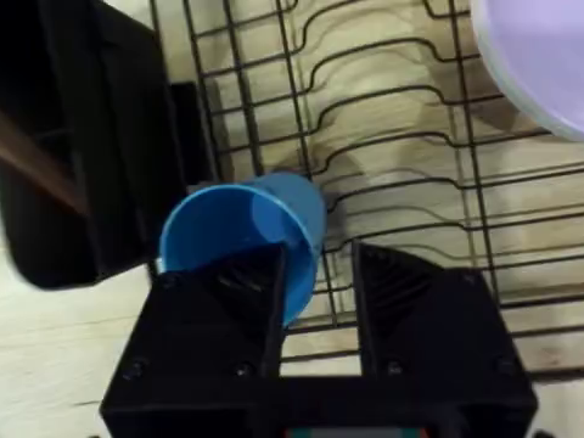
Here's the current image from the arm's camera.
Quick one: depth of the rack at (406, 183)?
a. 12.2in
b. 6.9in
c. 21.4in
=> a. 12.2in
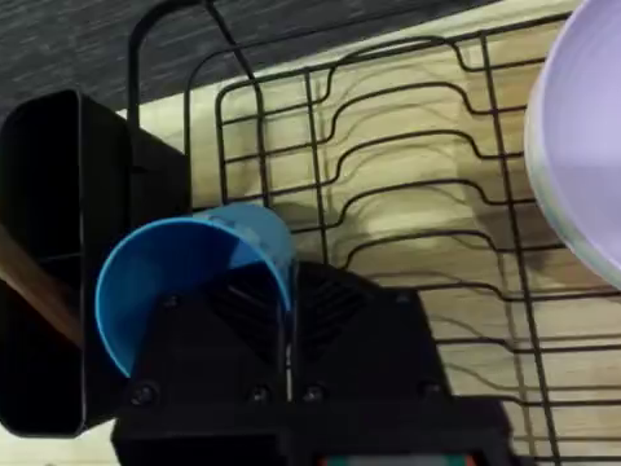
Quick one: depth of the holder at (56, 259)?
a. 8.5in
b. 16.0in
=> a. 8.5in
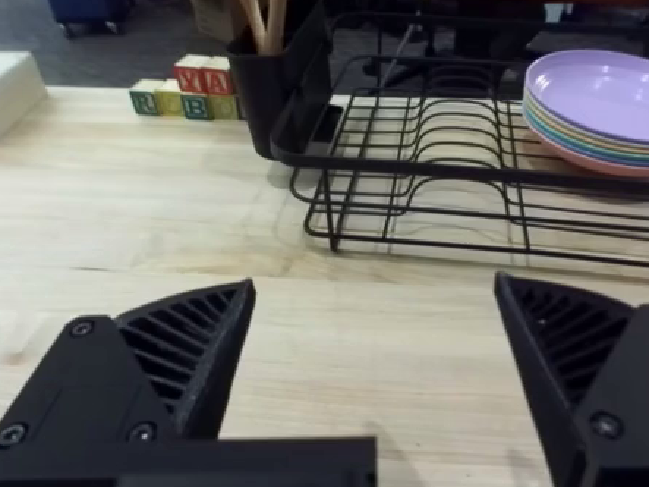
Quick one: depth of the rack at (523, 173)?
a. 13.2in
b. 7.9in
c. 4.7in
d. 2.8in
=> a. 13.2in
